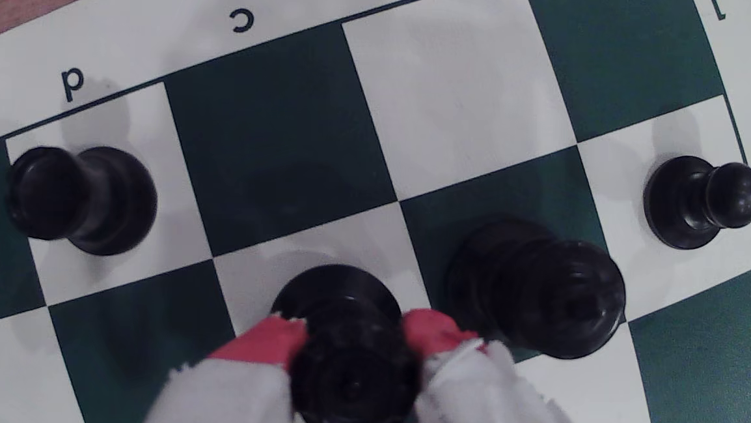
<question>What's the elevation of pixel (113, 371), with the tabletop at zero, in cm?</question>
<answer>It's 0.0 centimetres up.</answer>
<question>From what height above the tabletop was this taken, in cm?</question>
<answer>The camera is at 15.4 centimetres.</answer>
